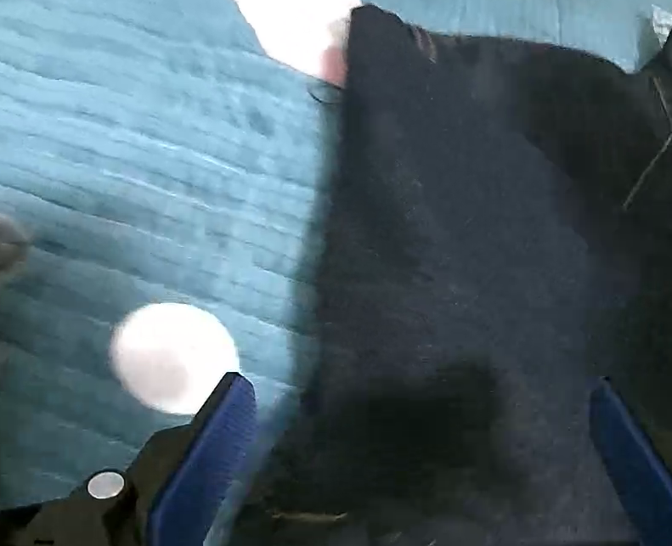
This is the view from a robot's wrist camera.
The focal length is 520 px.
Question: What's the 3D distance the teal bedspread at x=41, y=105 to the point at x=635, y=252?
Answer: Roughly 27.0 centimetres

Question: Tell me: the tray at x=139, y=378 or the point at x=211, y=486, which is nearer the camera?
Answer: I don't see the tray anywhere in the frame.

